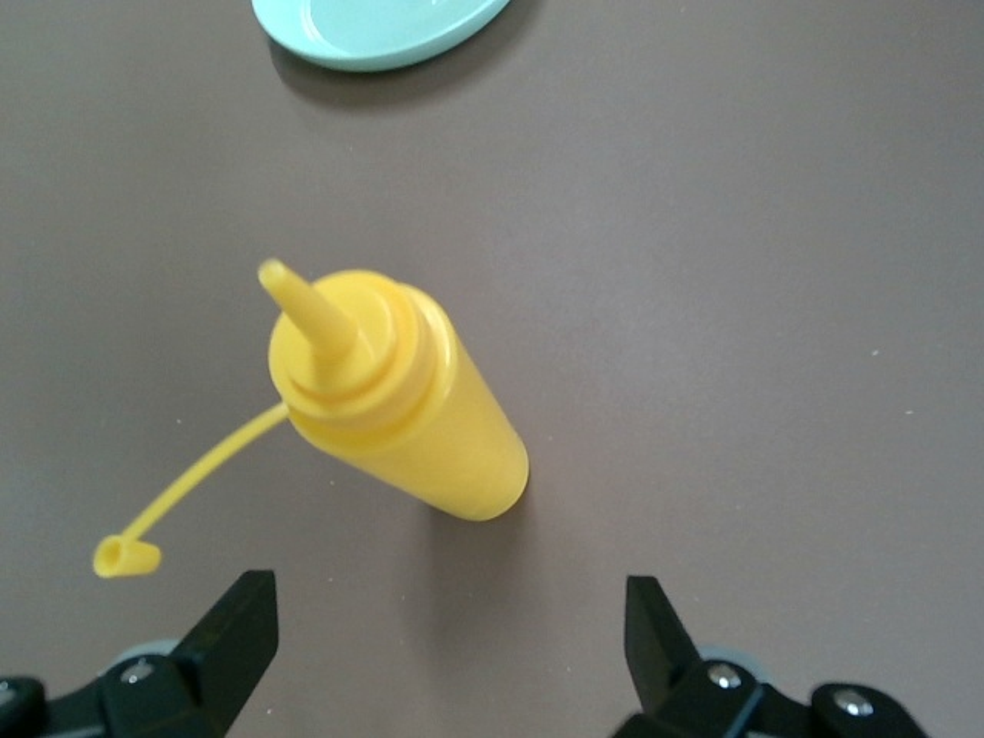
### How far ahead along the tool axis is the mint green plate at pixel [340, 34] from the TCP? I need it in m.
0.260 m

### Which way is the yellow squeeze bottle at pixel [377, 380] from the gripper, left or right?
left

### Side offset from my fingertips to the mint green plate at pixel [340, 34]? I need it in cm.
9.0 cm left

